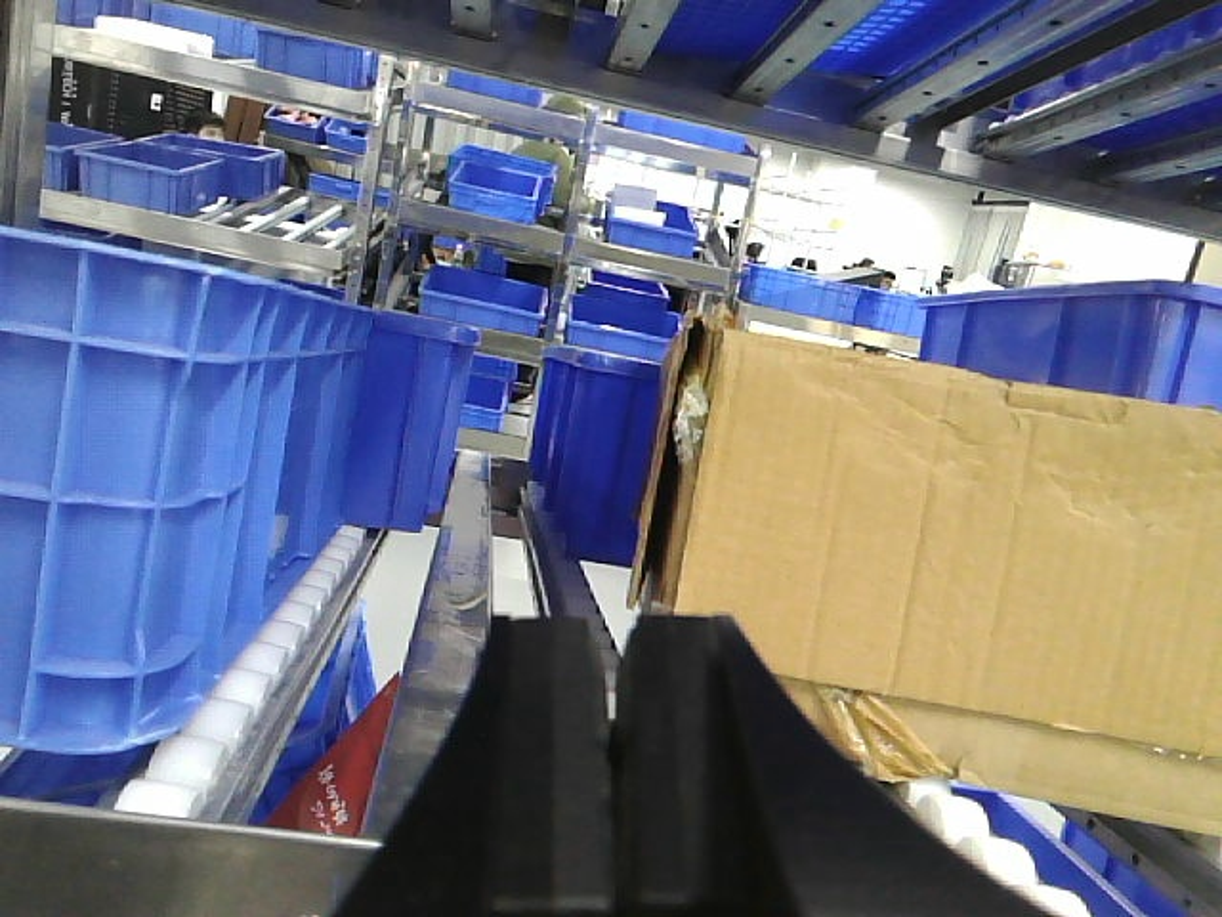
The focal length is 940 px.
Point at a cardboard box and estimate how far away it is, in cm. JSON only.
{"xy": [955, 554], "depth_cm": 43.3}
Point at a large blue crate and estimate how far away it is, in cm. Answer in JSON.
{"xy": [174, 497], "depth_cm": 31.0}
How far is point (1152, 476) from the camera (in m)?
0.430
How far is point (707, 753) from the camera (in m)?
0.090
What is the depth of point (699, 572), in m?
0.429
